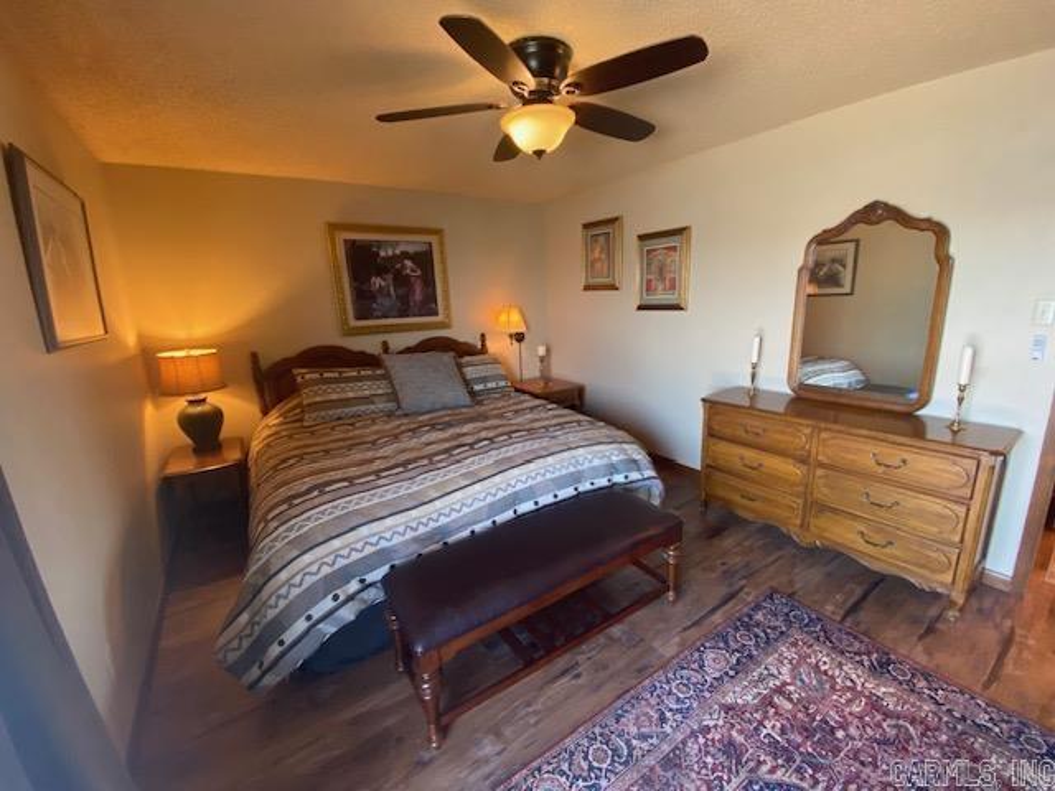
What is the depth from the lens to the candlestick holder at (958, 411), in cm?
199.7
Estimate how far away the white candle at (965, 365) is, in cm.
195.4
